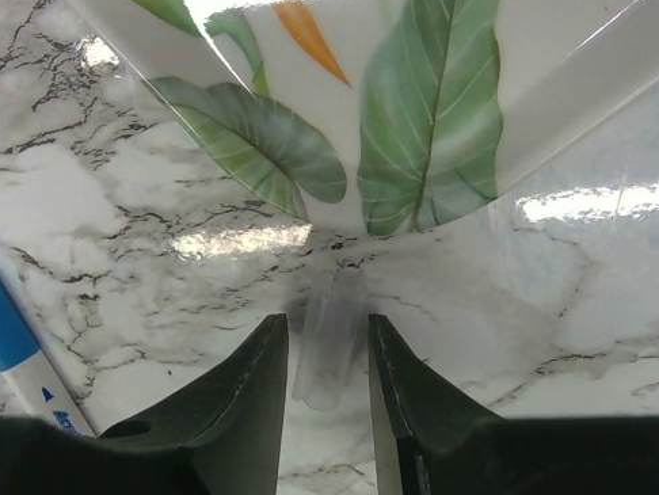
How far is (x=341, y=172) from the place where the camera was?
12.8 cm

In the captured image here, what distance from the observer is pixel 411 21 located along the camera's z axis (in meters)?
0.12

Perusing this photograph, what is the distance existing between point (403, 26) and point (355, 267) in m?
0.06

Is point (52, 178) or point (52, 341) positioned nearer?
point (52, 178)

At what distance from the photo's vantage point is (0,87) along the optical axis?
0.14 metres

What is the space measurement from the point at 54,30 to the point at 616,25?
0.13m

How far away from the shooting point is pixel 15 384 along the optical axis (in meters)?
0.17

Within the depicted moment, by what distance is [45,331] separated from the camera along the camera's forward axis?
0.17m

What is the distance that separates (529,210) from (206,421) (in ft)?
0.30

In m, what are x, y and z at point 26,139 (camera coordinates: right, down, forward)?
(-0.083, -0.030, 0.149)

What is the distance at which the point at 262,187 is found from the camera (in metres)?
0.12

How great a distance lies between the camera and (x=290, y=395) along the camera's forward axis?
16.6 centimetres

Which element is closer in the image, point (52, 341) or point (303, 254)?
point (303, 254)

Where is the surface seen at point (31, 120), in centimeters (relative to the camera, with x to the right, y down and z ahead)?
(-8.0, -3.4, 14.7)

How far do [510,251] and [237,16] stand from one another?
0.09m

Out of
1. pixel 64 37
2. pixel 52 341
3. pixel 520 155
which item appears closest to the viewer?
pixel 520 155

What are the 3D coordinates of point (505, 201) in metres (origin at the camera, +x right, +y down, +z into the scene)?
(0.044, -0.011, 0.131)

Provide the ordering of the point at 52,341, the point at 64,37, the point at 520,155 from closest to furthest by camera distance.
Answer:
the point at 520,155, the point at 64,37, the point at 52,341

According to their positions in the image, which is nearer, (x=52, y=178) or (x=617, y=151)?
(x=617, y=151)

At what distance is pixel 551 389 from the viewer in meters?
0.15

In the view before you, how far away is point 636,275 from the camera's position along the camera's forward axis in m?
0.13

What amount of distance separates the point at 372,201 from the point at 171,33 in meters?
0.06
